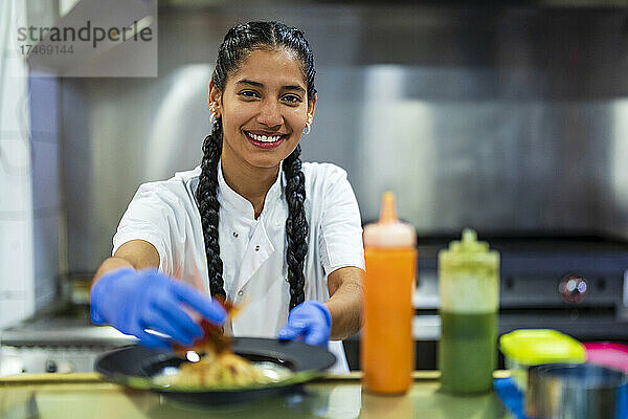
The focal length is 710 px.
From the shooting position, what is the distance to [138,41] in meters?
2.46

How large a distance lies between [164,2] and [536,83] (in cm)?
143

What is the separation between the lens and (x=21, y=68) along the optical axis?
7.39 feet

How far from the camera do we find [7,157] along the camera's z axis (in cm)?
225

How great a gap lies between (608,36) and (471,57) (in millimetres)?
542

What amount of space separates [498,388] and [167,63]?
2.00 m

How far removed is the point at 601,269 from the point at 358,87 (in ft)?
3.56

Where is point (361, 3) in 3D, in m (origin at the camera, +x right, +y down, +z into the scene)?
(0.17, -0.74, 2.56)

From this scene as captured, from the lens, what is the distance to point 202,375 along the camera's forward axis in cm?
80

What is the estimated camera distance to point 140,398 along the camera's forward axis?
86 cm

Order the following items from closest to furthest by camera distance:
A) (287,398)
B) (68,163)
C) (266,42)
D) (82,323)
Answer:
(287,398)
(266,42)
(82,323)
(68,163)

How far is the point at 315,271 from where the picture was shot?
1505mm

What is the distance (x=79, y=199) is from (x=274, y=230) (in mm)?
1361

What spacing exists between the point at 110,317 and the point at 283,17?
191 centimetres

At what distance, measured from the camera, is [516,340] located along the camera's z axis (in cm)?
90

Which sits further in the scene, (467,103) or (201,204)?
(467,103)

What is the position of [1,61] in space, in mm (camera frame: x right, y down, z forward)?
(-967, -458, 2199)

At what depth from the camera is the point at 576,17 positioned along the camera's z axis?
8.93 feet

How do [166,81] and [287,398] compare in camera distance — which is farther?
[166,81]

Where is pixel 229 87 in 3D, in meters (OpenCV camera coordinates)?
(-0.16, -0.24, 1.38)

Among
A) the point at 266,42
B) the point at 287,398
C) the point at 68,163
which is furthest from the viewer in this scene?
the point at 68,163

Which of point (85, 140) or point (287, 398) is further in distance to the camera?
point (85, 140)

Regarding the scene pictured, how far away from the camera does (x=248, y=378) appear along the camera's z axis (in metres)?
0.80
